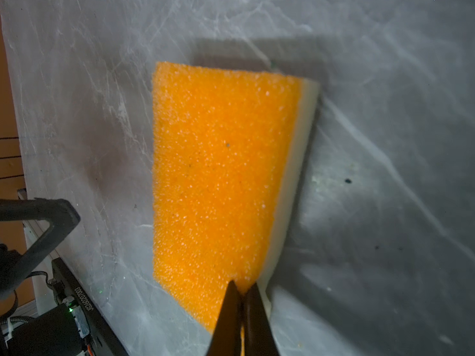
Figure out the length of the sponge.
4.6 inches

